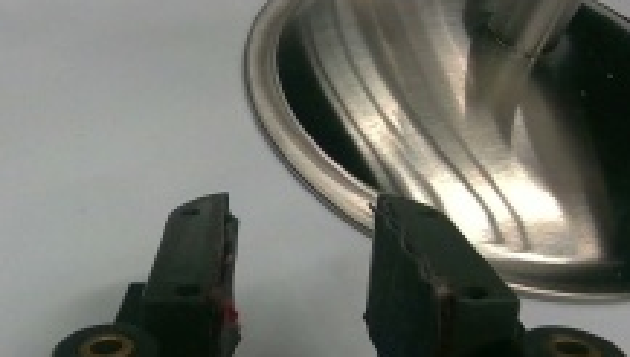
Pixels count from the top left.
Work out whether the surface at (30, 4) or the surface at (550, 198) is the more distant one.
the surface at (30, 4)

Give the depth of the surface at (82, 253) relative to the camera.
0.132 m

Estimate the distance that separates the surface at (227, 190) and the surface at (550, 198).
0.080 m

I'd like to know which is nearer the camera: the surface at (137, 108) or the surface at (416, 44).
the surface at (137, 108)

how far away is the surface at (227, 190) from the camera in this shot
0.153 m

What distance separates the surface at (45, 42) from the camera?
0.178 m

